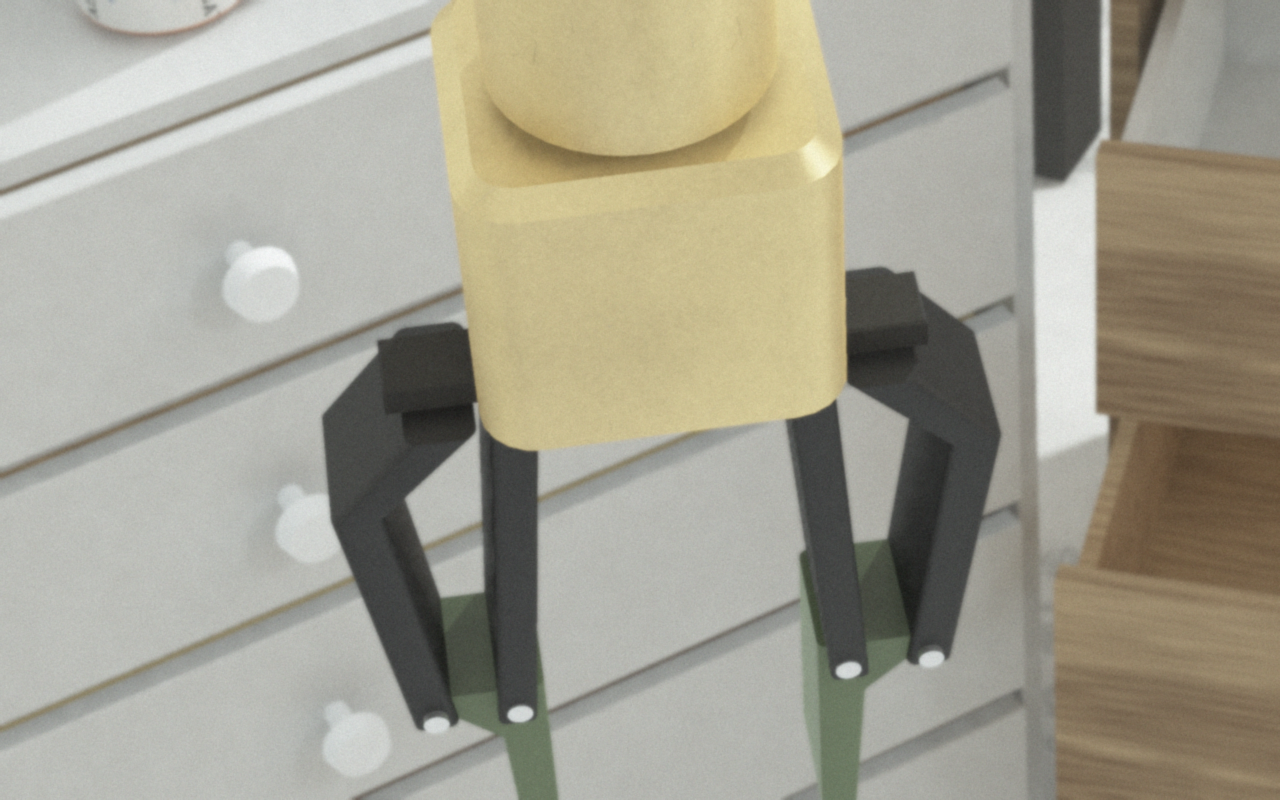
- Depth of the point at (1060, 119) from the viewer? In m, please.
= 2.09
- How far does the camera sit from the point at (797, 285)? In m, please.
= 0.54
- is the point at (1124, 546) closer than 4 m to the camera
Reply YES or NO.
= YES
- depth from camera for the point at (430, 6)
In m, please.
= 1.26
